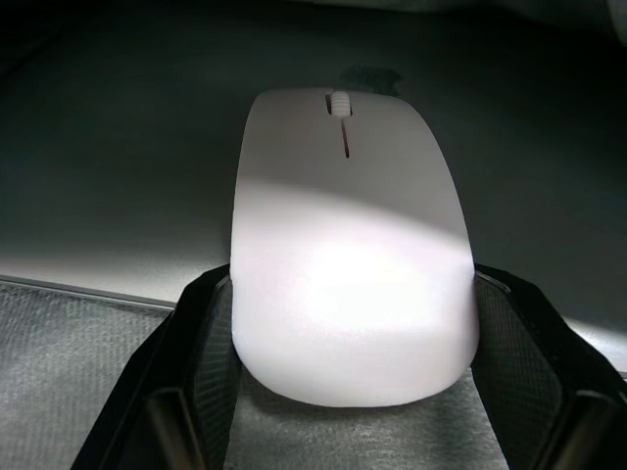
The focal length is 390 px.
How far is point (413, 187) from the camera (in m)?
0.098
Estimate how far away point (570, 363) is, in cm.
6.1
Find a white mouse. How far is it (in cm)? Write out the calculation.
Position in the image: (354, 269)
Edges: (231, 247), (469, 247)
Span in pixels = 469 - 231 = 238 px
Physical span ≈ 5.4 cm
Distance from the camera = focal length * physical span / span in pixels = 390 * 5.4 / 238 = 8.8 cm
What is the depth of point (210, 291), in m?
0.078
